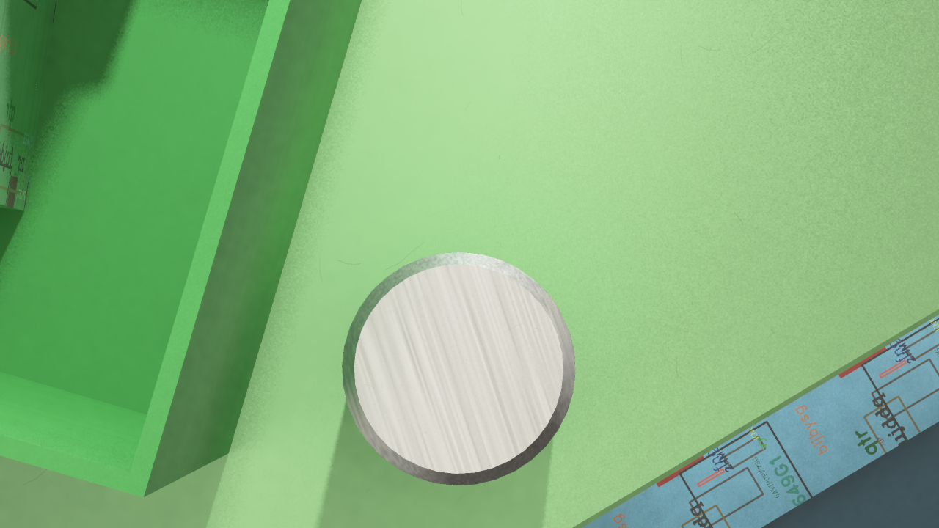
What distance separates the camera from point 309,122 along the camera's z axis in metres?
0.77

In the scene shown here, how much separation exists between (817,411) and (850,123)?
3.164 feet

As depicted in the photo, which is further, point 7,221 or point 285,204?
point 7,221

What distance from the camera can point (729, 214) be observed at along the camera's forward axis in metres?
0.83

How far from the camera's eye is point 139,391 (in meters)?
0.82

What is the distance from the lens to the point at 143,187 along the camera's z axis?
82.6cm

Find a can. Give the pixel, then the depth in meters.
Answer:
(458,369), 0.718 meters

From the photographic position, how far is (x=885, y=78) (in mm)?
831

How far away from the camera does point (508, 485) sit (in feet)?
2.71

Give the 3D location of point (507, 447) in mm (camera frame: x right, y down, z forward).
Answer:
(12, 58, 717)

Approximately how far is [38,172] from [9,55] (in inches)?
2.89

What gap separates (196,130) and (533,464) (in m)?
0.17

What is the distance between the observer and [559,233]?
0.83m

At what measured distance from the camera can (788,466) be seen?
177.0 cm

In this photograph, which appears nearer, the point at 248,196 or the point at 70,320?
the point at 248,196

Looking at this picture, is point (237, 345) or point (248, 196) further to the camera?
point (237, 345)

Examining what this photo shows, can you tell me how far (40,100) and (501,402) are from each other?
22.3cm

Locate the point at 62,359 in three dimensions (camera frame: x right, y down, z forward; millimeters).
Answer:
(-147, 35, 824)
